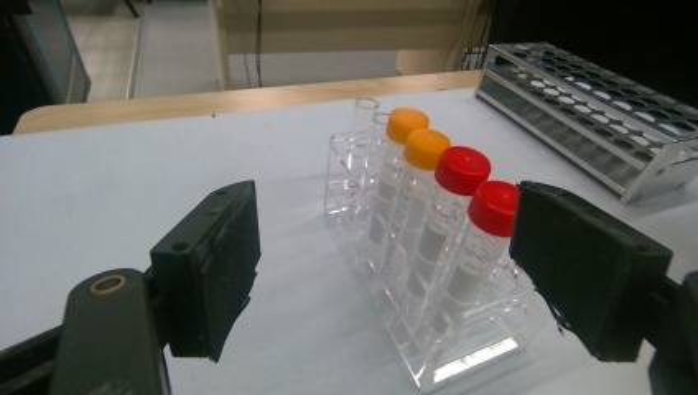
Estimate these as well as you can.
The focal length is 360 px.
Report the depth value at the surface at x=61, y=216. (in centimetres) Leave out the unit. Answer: 26.2
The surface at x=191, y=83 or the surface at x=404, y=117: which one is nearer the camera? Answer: surface at x=404, y=117
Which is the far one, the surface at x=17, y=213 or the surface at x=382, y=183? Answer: surface at x=17, y=213
